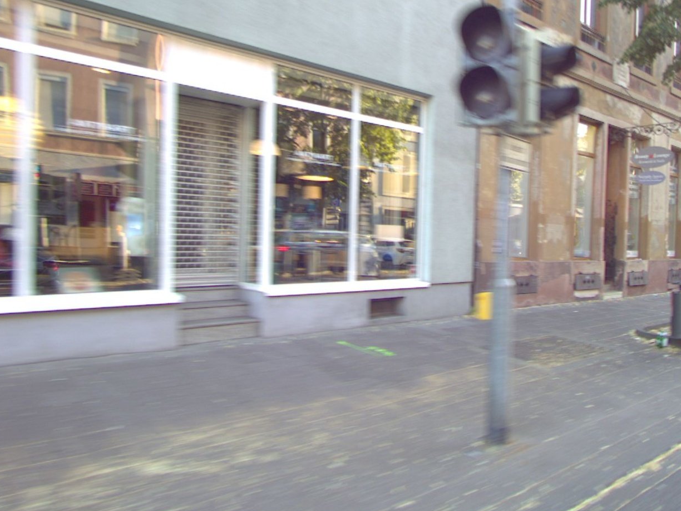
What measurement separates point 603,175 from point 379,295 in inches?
282

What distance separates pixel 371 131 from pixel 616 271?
6985mm

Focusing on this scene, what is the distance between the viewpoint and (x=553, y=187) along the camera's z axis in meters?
10.7

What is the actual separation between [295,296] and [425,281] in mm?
2331

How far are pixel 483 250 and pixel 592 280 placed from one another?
3897mm

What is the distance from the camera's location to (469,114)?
3.85 m

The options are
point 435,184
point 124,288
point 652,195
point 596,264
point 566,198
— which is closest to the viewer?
point 124,288

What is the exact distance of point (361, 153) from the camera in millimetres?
8595

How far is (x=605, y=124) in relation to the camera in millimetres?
11940

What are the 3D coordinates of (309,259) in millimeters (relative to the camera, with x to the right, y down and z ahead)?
(-543, 73, 9609)

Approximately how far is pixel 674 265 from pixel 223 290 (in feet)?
42.0

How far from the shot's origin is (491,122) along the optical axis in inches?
149

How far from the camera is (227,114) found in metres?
6.98

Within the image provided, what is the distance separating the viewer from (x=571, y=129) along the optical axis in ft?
36.2

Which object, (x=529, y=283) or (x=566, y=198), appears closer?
(x=529, y=283)

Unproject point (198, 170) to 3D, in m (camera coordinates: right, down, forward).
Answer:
(-1.72, -1.00, 6.72)

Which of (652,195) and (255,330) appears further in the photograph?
(652,195)

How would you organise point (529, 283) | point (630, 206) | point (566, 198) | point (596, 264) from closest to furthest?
point (529, 283), point (566, 198), point (596, 264), point (630, 206)

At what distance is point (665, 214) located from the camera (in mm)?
14059

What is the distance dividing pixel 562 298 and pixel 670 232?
6124 millimetres

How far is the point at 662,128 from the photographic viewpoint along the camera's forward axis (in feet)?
44.8

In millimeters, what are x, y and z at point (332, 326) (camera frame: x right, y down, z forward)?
(-95, 888, 7204)

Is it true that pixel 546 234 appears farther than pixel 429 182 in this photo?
Yes
